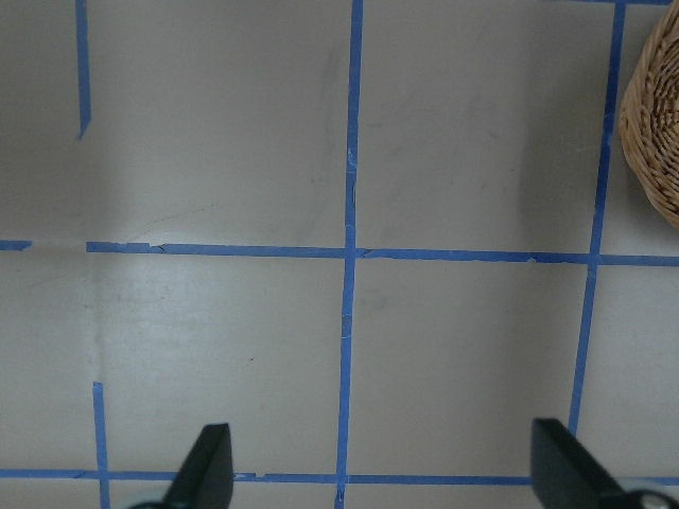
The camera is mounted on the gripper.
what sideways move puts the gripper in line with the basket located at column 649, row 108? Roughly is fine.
Right by 22 cm
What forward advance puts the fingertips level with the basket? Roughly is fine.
~24 cm
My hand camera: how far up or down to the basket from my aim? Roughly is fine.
Up by 15 cm
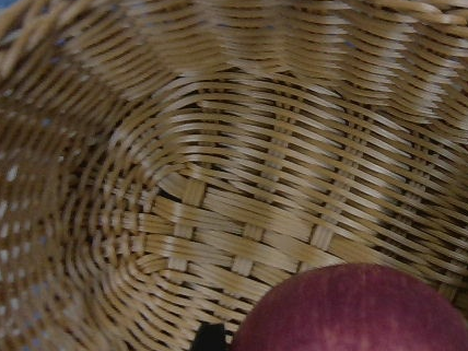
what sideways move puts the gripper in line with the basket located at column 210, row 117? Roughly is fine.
Left by 6 cm
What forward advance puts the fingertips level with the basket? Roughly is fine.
~7 cm
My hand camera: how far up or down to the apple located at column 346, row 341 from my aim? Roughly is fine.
Up by 2 cm
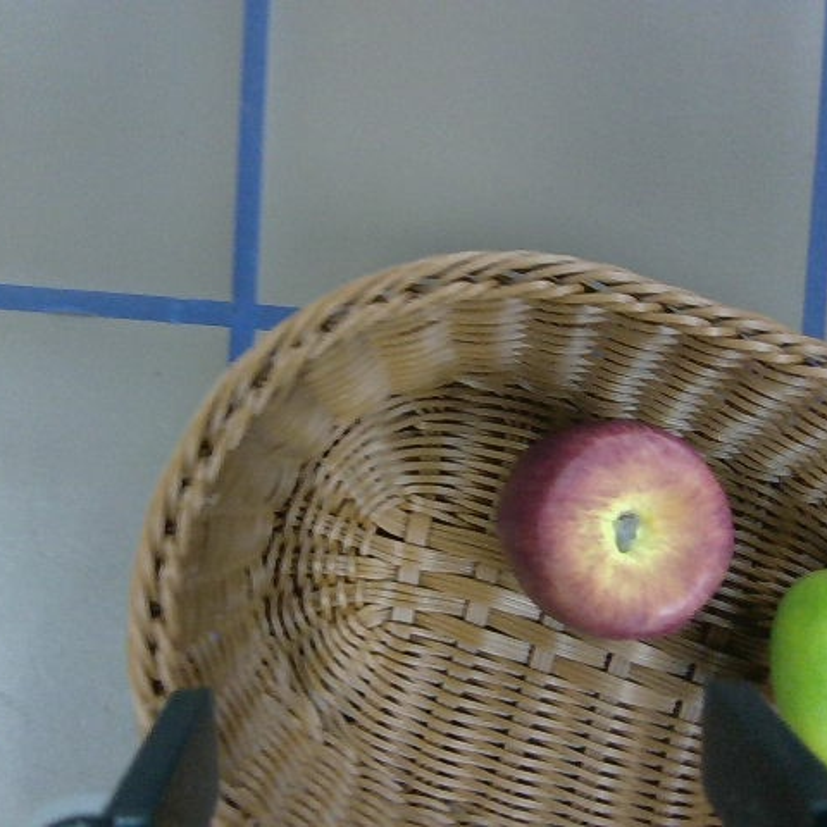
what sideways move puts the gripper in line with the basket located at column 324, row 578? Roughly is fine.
Left by 4 cm
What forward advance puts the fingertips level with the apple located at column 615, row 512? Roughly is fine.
~9 cm
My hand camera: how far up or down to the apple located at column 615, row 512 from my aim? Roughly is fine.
Up by 2 cm
